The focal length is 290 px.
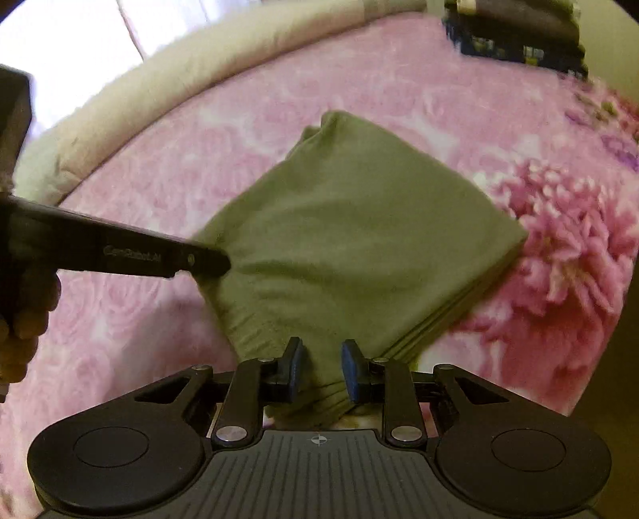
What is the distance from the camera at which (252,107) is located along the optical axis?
16.40 inches

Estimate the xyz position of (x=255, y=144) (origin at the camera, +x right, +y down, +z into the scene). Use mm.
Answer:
(-80, -168, 345)

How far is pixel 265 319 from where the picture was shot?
0.172 meters

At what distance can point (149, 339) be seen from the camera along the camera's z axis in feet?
0.716

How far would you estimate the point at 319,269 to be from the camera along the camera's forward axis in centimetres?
17.3

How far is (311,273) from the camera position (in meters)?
0.174

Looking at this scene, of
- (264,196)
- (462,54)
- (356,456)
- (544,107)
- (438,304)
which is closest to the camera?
(356,456)

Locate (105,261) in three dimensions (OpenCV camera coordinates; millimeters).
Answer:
(-100, -8, 114)

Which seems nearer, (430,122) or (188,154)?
(430,122)

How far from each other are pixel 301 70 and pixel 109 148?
414 mm

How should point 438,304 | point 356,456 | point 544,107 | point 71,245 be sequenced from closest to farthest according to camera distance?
point 356,456 < point 71,245 < point 438,304 < point 544,107

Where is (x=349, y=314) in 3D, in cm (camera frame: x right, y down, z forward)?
(1.7, 2.0, 16.2)

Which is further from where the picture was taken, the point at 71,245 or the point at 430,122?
the point at 430,122

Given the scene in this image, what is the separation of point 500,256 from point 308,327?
0.126m

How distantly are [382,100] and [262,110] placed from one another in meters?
0.180

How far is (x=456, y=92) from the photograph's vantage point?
33.9 cm

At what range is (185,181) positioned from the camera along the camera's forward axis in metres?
0.339

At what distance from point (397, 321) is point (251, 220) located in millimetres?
121

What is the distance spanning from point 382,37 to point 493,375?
30.48 inches

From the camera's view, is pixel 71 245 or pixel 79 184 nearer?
pixel 71 245

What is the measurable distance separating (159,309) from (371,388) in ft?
0.691

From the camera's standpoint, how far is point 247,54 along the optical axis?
1.667 ft

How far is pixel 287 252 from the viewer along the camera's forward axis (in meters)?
0.184
